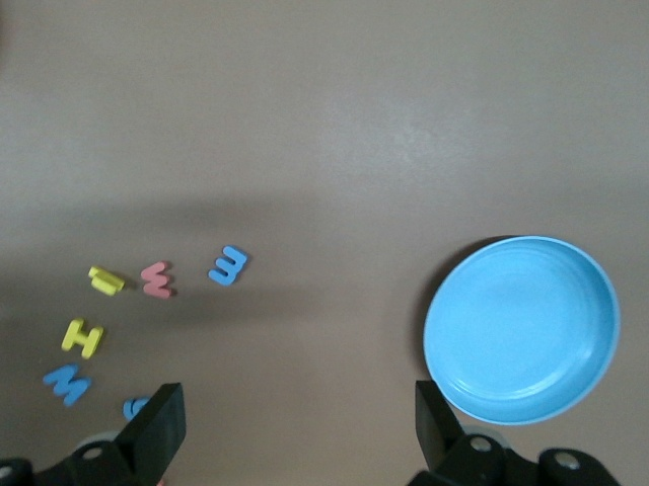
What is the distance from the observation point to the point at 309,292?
0.39 meters

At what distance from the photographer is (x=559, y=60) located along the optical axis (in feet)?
1.21

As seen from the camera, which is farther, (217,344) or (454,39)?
(217,344)

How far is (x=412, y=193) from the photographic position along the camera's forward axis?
383mm

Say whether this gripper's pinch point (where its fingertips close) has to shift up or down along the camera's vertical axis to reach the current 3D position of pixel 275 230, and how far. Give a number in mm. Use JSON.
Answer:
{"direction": "up", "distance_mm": 74}

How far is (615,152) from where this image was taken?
0.39 m

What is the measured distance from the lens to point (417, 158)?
0.38 meters

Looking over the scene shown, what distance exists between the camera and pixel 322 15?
35.1cm

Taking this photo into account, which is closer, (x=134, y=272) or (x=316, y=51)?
(x=316, y=51)

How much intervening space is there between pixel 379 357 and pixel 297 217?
170 mm

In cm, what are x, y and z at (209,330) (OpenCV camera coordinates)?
(-11.8, 8.7, 39.5)

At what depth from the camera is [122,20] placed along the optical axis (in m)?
0.34

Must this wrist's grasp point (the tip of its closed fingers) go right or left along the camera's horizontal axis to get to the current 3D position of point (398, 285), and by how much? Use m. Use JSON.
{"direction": "right", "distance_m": 0.083}

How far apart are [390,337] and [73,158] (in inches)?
13.85

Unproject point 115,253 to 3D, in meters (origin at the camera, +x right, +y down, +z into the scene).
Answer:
(-0.204, 0.009, 0.377)

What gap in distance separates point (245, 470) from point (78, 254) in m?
0.28

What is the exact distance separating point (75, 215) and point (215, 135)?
0.15 metres

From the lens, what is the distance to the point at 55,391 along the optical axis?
0.39 metres

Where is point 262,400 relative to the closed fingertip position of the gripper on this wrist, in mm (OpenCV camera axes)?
(-57, 104, 246)

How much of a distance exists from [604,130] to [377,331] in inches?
11.85

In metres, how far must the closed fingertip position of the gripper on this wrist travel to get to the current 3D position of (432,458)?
0.06

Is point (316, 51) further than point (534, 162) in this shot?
No

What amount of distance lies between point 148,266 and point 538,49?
1.401 feet

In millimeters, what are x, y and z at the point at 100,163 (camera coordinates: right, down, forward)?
(-210, -76, 362)

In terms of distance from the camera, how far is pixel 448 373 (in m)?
0.41
